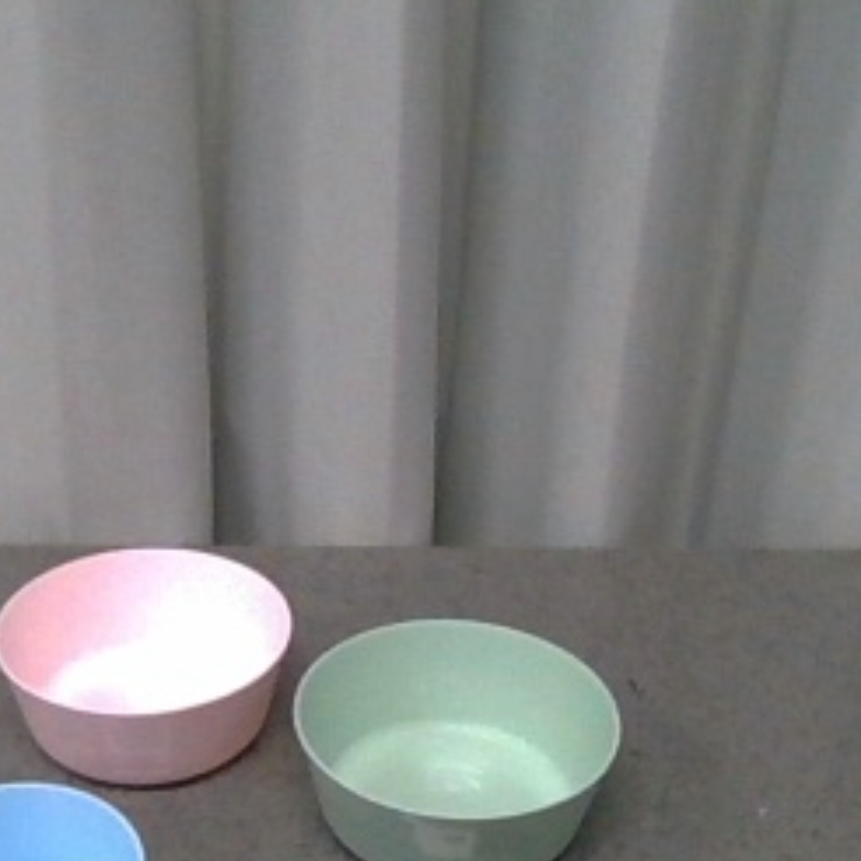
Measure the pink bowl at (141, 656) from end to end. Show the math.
Real size ≈ 11.3 cm
Endpoints: (1, 666), (278, 666)
Apparent size = 278 − 1 = 277 px
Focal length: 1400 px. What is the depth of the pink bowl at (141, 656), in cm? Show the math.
Distance from the camera = focal length × real size / apparent size = 1400 × 11.3 / 277 = 57.1 cm
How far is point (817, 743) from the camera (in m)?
0.573
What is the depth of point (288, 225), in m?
0.650
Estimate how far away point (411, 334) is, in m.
0.664
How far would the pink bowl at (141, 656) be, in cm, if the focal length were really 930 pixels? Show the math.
Distance from the camera = focal length × real size / apparent size = 930 × 11.3 / 277 = 37.9 cm
